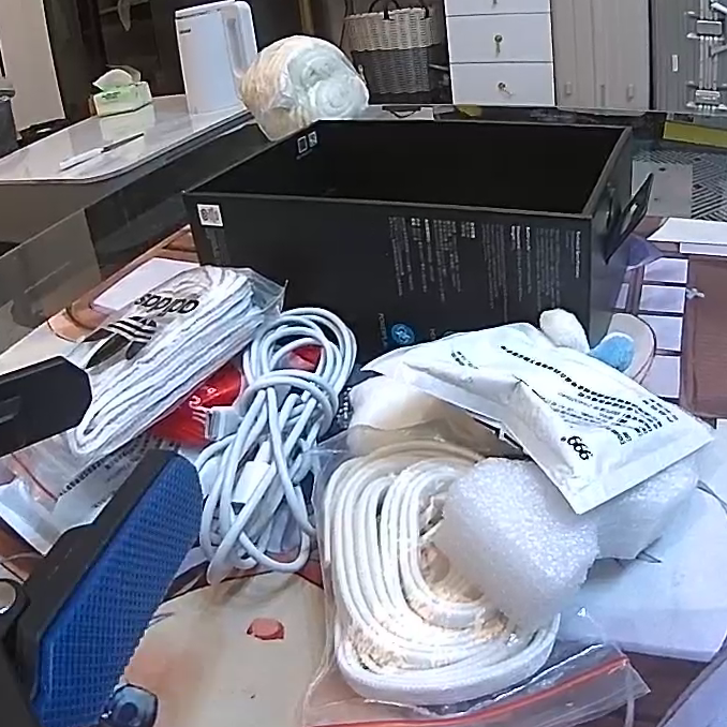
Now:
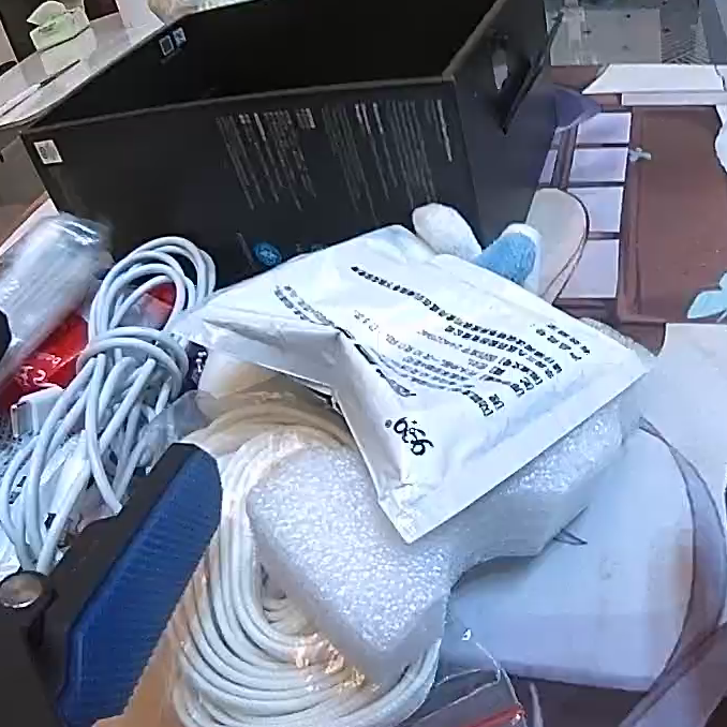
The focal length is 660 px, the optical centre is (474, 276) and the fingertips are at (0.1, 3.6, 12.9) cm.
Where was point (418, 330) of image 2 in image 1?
[559, 392]
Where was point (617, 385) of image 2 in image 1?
[695, 443]
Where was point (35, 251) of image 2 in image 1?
[218, 296]
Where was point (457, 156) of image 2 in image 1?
[583, 275]
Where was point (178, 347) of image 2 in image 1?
[331, 394]
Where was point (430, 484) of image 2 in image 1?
[590, 479]
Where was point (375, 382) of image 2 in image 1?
[550, 413]
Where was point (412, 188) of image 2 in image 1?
[542, 295]
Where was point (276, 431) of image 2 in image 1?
[434, 460]
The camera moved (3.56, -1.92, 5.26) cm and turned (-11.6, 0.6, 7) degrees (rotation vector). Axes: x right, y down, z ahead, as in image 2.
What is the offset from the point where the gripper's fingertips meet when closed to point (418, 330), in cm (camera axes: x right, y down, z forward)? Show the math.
Same point in image 1: (559, 392)
Lens distortion: small
Corrected for the turn = (559, 392) rotated by (11.6, -0.6, -7) degrees = (556, 247)
Disparity in x = 556 − 418 = 138 px
Pixels from centre = 556 − 474 = 82 px
Depth = (focal length × move right − pixels from centre × move ahead) / disparity = (660 × 3.56 − 82 × 5.26) / 138 = (2349.6 − 431.32) / 138 = 1918.28 / 138 = 13.9 cm
Right of the camera = (x − centre x) × depth / focal length = (418 − 474) × 13.9 / 660 = -1.2 cm
Down from the camera = (y − centre y) × depth / focal length = (330 − 276) × 13.9 / 660 = 1.1 cm
Offset = (right, down, depth) − fingertips = (-1.2, 1.1, 13.9) − (0.1, 3.6, 12.9) = (-1.3, -2.5, 1.0) cm
If I closed now, would that point be between the fingertips? no
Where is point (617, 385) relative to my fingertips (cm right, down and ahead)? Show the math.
Same point in image 1: (695, 443)
Lens distortion: large, but it has little effect on this depth
Corrected for the turn = (695, 443) rotated by (11.6, -0.6, -7) degrees = (692, 279)
Disparity in y = 279 − 385 = -106 px
Pixels from centre = 279 − 276 = 3 px
Depth = (focal length × move down − pixels from centre × move ahead) / disparity = (660 × (-1.92) − 3 × 5.26) / (-106) = (-1267.2 − 15.78) / (-106) = -1282.98 / (-106) = 12.1 cm
Right of the camera = (x − centre x) × depth / focal length = (617 − 474) × 12.1 / 660 = 2.6 cm
Down from the camera = (y − centre y) × depth / focal length = (385 − 276) × 12.1 / 660 = 2.0 cm
Offset = (right, down, depth) − fingertips = (2.6, 2.0, 12.1) − (0.1, 3.6, 12.9) = (2.5, -1.6, -0.8) cm
If I closed now, would that point be between the fingertips? maybe
